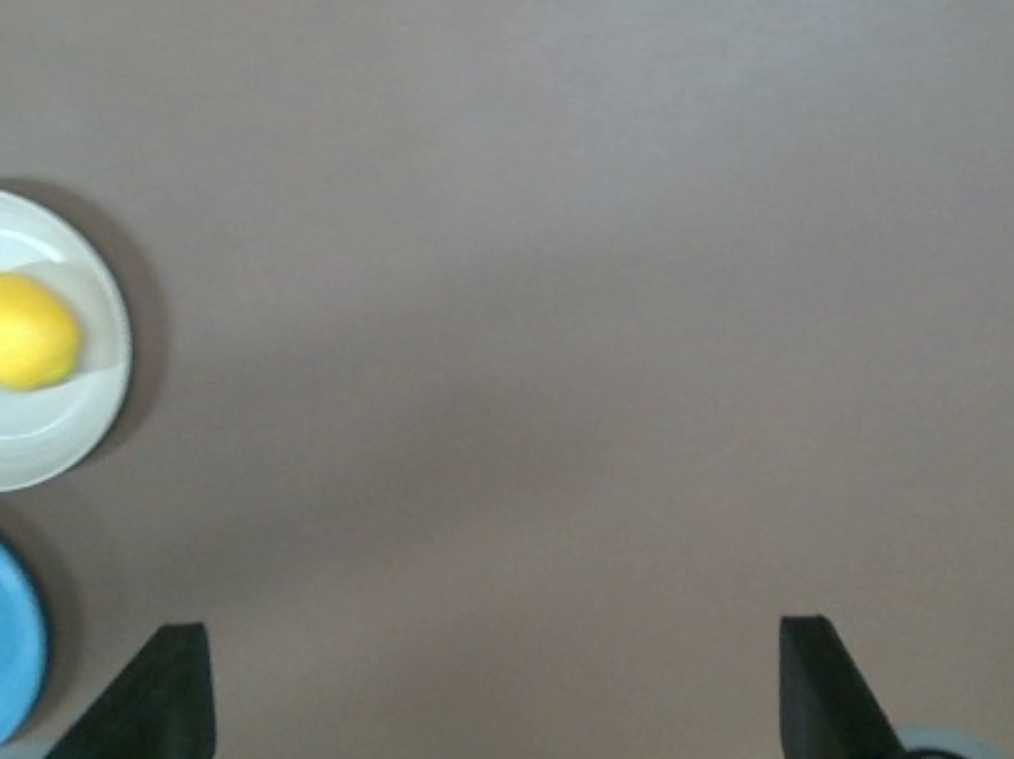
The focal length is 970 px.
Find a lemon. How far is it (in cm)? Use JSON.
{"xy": [11, 328], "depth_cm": 56.1}
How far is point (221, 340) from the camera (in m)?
0.62
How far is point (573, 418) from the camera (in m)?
0.62
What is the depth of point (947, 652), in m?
0.62
